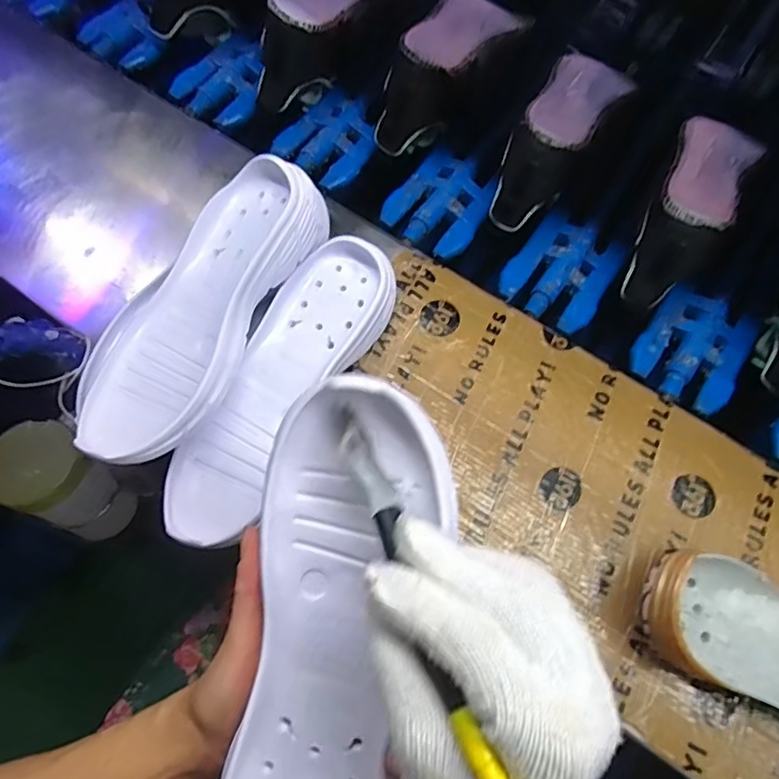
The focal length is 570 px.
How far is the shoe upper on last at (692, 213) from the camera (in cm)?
50.1
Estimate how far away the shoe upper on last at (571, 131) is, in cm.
51.9
